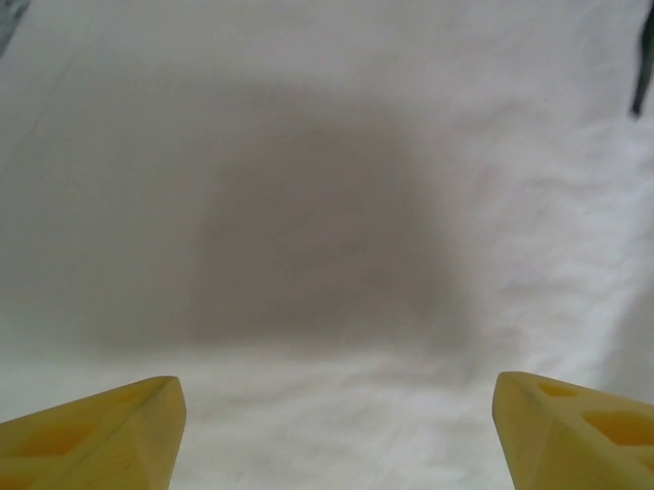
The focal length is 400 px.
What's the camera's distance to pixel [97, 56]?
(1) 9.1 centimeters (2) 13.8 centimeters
2
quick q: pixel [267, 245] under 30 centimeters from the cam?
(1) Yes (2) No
1
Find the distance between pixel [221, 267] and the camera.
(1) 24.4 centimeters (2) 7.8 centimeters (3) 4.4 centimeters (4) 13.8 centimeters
4
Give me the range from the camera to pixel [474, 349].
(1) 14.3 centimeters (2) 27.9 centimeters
1
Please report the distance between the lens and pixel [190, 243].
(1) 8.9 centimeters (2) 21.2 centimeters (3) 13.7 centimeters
3
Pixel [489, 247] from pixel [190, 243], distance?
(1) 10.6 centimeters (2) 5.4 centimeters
1
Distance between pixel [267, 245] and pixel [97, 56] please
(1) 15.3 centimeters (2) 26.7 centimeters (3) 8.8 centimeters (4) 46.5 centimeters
3
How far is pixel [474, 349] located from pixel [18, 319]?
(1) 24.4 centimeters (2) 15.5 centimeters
2
